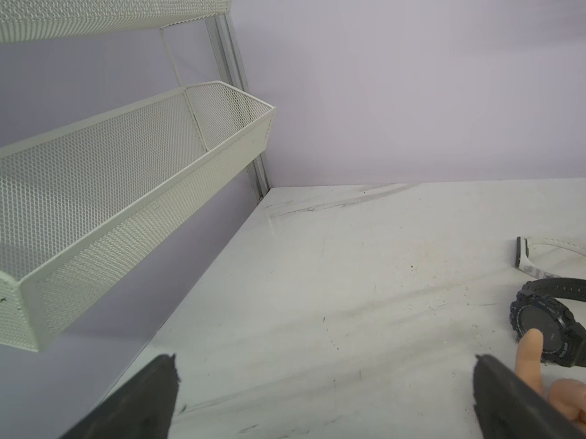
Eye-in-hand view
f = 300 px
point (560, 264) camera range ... 31.4 centimeters
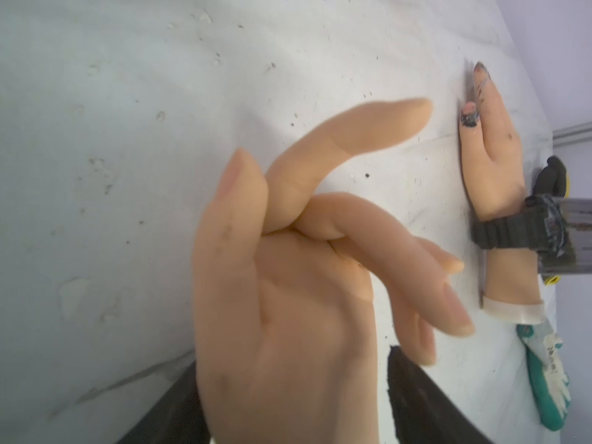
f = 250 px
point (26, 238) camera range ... 7.3 centimeters
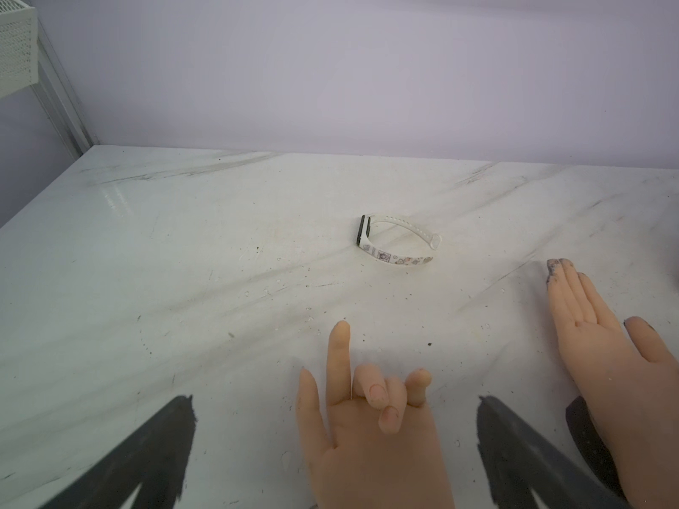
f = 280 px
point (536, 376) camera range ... 25.0 centimeters
